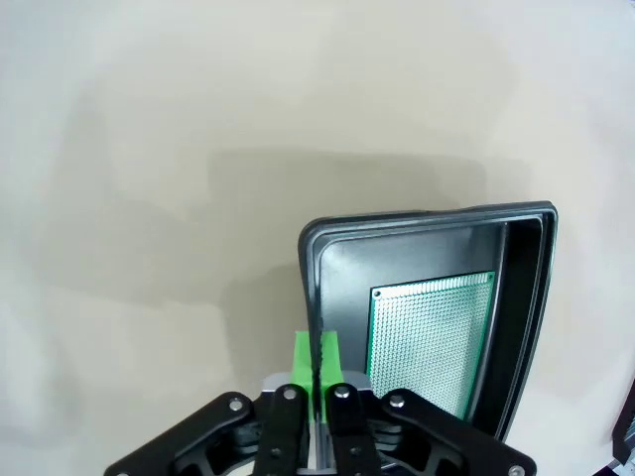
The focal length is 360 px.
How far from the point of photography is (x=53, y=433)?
7.13 inches

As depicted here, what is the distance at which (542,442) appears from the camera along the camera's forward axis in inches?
10.55

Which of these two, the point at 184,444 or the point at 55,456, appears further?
the point at 55,456

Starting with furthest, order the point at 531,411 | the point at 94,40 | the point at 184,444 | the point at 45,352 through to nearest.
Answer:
the point at 531,411 > the point at 45,352 > the point at 94,40 > the point at 184,444

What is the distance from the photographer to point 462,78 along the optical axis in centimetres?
17.7

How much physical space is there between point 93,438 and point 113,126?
20.4 cm

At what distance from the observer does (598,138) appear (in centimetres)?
20.3

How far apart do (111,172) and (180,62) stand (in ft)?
0.211

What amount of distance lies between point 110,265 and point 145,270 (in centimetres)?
2.0

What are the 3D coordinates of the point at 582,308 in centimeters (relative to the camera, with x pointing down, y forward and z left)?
(5.4, 23.4, -21.8)

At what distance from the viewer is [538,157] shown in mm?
196

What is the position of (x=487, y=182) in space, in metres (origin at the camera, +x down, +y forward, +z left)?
(-0.036, 0.193, -0.100)

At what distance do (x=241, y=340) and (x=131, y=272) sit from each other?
0.070 metres

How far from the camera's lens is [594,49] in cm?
18.7

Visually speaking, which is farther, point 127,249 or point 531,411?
point 531,411

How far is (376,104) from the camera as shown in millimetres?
173

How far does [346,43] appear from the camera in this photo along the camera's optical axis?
16.3 cm

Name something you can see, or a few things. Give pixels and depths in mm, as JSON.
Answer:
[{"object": "dotted BCB", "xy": [432, 341], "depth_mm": 173}, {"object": "tray", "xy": [417, 227], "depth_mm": 129}]
